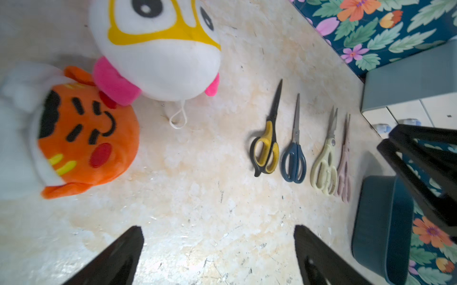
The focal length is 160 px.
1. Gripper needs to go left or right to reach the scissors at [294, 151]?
right
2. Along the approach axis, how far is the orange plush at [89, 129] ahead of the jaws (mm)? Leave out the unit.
50
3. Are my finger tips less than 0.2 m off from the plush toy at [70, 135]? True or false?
true
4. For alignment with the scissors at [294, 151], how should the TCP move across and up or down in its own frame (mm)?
right by 139, down by 62
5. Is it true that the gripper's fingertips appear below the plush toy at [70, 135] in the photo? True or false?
true
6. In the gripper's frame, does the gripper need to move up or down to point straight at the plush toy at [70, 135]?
up
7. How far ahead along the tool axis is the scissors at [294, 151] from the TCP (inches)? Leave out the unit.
7.9
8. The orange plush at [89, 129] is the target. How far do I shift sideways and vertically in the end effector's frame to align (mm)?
left by 99, up by 43
